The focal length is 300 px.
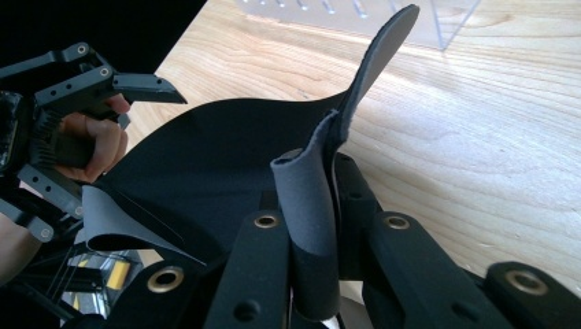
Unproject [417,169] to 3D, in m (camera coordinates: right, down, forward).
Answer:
(0.088, 0.004, 0.206)

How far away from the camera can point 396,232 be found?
7.1 cm

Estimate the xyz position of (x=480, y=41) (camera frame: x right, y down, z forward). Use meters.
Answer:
(0.140, -0.090, 0.217)

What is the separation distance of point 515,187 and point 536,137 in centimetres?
3.3

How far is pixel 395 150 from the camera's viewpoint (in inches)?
8.66

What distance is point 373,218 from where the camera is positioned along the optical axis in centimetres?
7.7

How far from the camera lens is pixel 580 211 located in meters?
0.15

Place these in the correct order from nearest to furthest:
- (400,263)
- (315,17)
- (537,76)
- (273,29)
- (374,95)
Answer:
1. (400,263)
2. (537,76)
3. (374,95)
4. (315,17)
5. (273,29)

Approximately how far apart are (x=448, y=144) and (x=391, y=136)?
40 mm

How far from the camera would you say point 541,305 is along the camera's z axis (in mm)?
51

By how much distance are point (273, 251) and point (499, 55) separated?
0.23 meters

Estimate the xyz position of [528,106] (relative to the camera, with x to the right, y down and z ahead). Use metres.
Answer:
(0.148, -0.036, 0.184)

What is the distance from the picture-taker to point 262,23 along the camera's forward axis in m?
0.39

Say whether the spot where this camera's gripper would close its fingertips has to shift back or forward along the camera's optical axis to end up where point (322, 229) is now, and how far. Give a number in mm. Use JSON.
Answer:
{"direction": "back", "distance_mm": 45}

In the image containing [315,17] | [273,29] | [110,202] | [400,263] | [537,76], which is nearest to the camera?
[400,263]

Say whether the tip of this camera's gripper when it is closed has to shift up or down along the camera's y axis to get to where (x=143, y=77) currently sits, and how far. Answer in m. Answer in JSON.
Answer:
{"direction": "up", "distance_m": 0.059}

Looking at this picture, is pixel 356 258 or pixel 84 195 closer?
pixel 356 258

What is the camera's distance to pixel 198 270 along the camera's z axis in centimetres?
6.3

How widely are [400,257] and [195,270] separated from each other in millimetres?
43

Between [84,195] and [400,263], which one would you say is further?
[84,195]

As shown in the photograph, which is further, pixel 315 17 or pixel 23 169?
pixel 315 17

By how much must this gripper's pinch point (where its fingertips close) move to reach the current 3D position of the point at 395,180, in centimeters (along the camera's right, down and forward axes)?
(6.6, 0.5, 9.9)

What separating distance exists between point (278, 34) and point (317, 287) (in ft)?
1.13

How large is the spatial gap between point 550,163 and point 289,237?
0.576 feet

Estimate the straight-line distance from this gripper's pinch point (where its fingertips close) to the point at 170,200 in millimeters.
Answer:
97

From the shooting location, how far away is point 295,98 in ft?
0.98

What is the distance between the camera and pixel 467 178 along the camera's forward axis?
0.611 ft
